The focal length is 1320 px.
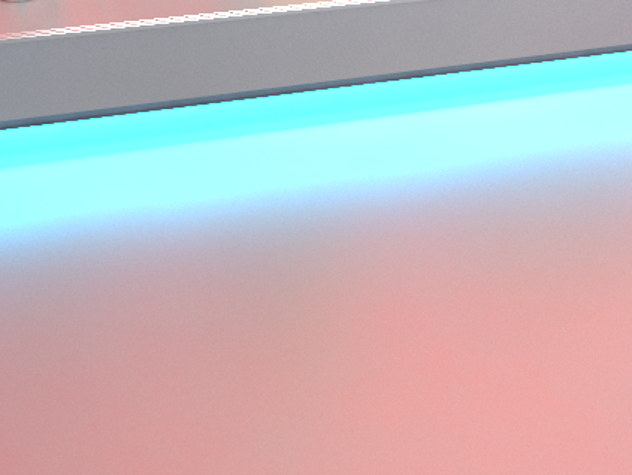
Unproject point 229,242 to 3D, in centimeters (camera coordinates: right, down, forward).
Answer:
(-14, 1, 223)

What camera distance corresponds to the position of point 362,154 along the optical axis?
2.52 m

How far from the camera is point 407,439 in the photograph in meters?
1.75

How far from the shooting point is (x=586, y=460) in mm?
1700

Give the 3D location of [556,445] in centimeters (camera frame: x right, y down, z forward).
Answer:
(32, 27, 173)

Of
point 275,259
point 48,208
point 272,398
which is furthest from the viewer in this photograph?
point 48,208

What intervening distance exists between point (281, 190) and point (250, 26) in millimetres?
327

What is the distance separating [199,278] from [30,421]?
416mm

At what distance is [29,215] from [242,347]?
56 centimetres

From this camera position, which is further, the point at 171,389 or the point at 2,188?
the point at 2,188

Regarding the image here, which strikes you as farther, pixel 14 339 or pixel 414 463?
pixel 14 339

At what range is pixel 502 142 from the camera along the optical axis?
2.57 m

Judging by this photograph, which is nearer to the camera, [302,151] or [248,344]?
[248,344]

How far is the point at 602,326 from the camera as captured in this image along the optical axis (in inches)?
78.0

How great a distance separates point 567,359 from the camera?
1.91 meters

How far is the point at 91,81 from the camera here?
2.44 metres

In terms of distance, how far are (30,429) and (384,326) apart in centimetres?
53

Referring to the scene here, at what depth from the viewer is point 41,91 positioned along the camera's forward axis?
95.2 inches

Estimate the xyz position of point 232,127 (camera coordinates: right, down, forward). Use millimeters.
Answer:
(-163, -217, 2636)

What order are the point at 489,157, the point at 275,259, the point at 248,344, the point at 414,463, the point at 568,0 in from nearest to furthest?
1. the point at 414,463
2. the point at 248,344
3. the point at 275,259
4. the point at 489,157
5. the point at 568,0

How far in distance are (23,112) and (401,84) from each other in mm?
819

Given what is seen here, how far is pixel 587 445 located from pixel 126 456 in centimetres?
60

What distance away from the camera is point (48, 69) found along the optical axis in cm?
240
